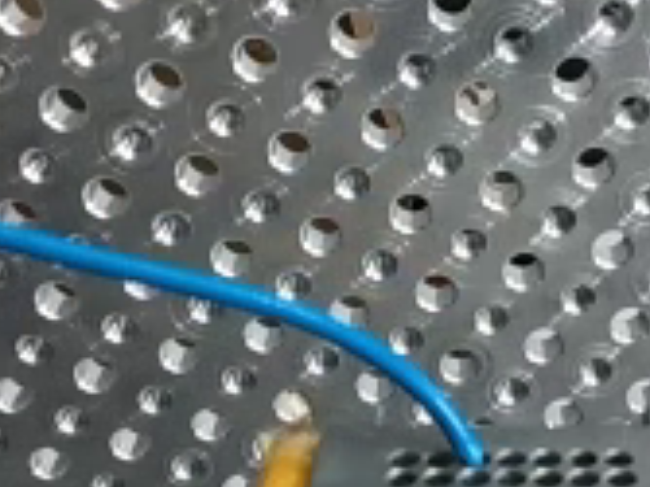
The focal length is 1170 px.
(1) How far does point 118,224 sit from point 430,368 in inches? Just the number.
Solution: 3.0
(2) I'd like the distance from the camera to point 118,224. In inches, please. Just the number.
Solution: 10.1
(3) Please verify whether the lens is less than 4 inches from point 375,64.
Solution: No
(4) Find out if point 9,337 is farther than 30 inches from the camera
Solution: No
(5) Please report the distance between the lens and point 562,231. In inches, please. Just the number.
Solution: 9.8
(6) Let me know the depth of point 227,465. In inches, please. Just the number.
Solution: 11.2
